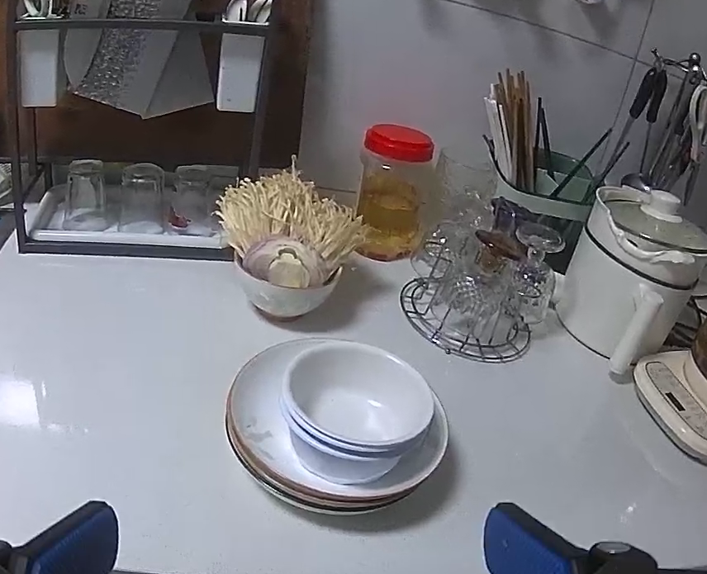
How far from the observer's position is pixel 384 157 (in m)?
0.798

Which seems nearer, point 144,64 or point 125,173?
point 144,64

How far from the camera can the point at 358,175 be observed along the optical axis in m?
0.896

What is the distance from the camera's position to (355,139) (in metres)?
0.864

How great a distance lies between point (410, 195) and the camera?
828 millimetres

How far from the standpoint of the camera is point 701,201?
97.8cm

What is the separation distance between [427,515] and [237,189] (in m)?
0.405

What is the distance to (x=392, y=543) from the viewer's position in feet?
1.524

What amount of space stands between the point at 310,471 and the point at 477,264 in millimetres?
312

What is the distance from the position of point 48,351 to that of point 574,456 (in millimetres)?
545

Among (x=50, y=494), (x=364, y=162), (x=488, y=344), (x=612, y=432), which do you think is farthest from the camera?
(x=364, y=162)

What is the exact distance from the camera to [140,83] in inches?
25.17

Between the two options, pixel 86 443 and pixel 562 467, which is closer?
pixel 86 443

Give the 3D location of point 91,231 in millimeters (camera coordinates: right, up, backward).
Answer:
(-320, 75, -721)

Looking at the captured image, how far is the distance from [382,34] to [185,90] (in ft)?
0.933

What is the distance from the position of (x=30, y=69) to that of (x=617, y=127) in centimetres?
81.5

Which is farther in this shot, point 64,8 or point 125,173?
point 125,173

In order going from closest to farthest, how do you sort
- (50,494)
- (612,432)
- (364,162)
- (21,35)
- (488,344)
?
1. (50,494)
2. (21,35)
3. (612,432)
4. (488,344)
5. (364,162)

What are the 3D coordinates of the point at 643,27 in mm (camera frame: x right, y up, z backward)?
(439, 401, -808)

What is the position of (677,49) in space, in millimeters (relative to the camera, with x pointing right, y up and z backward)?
(507, 384, -827)

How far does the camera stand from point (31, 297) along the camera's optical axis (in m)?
0.629

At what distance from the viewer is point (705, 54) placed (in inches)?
32.82

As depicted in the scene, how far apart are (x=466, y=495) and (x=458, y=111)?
21.67 inches
